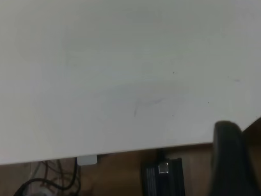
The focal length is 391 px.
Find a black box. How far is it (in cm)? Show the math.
Position in the image: (162, 183)
Edge pixels: (142, 186), (184, 183)
Size in pixels = √((184 - 142)² + (186 - 183)²) = 42 px
Actual size ≈ 12.8 cm
Depth = focal length · actual size / size in pixels = 391 · 12.8 / 42 = 119.2 cm
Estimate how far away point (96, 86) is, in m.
0.412
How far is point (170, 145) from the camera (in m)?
0.400
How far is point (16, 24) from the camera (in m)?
0.426
